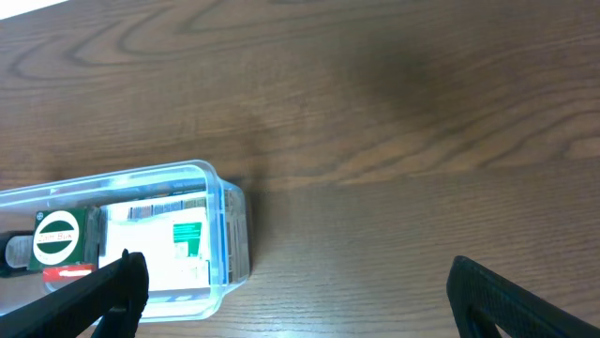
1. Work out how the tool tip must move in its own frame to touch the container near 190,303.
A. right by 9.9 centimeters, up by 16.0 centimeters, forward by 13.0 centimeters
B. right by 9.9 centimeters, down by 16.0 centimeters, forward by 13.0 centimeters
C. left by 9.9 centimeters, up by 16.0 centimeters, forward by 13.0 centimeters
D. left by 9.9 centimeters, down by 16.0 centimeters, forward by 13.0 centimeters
D
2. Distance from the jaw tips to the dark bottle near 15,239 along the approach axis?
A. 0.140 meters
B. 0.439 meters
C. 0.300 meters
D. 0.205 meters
D
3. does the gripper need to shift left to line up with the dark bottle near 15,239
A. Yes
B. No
A
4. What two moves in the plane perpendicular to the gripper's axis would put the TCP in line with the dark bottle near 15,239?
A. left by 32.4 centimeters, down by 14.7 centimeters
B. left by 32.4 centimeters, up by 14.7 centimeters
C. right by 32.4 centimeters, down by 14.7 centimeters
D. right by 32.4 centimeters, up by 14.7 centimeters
A
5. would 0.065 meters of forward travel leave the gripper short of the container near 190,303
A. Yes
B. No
A
